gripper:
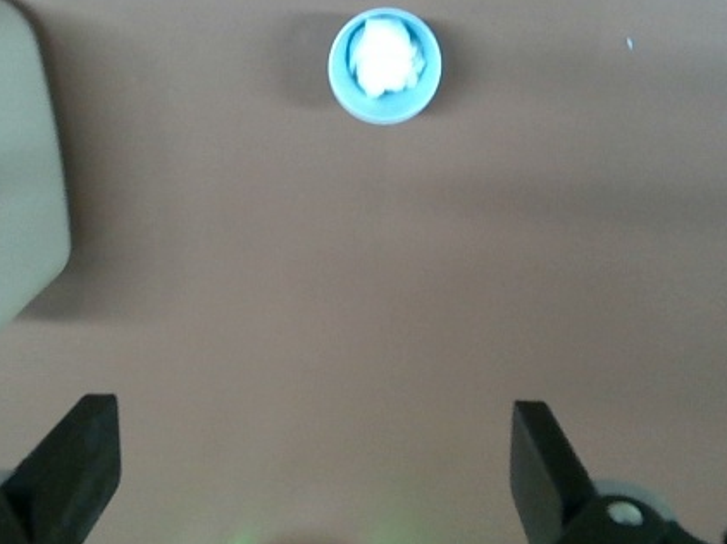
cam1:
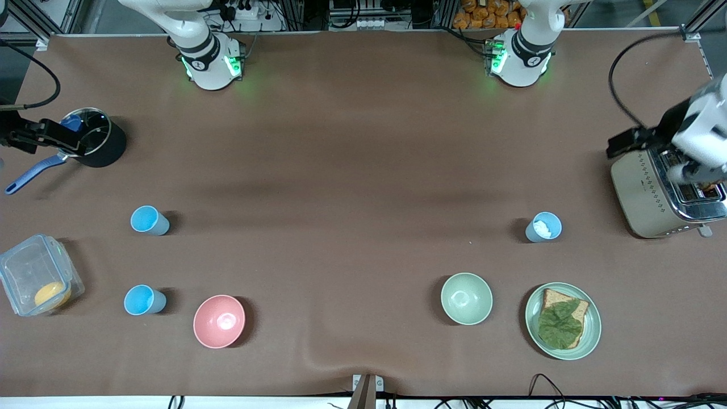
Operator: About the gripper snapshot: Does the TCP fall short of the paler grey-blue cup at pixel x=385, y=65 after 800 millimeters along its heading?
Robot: no
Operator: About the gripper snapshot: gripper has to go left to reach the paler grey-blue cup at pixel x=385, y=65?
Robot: no
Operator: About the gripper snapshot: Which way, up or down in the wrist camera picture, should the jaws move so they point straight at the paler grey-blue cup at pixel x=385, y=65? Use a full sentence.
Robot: To be aimed dead at the paler grey-blue cup at pixel x=385, y=65, I should move in my camera view up.
